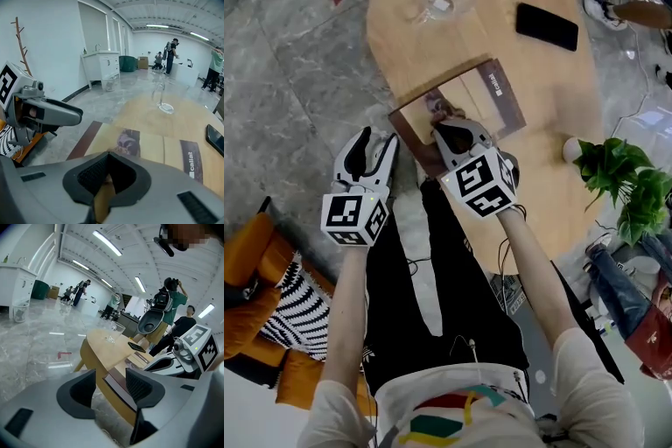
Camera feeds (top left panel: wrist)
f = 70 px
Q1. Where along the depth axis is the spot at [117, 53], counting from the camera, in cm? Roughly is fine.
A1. 171 cm

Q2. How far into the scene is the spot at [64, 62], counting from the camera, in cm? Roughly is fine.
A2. 106 cm

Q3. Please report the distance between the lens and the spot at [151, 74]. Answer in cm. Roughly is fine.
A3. 255 cm

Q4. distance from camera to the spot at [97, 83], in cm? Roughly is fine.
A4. 202 cm

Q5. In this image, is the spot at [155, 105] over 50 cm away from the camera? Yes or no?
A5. No

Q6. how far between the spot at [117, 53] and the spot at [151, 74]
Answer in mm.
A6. 1655 mm

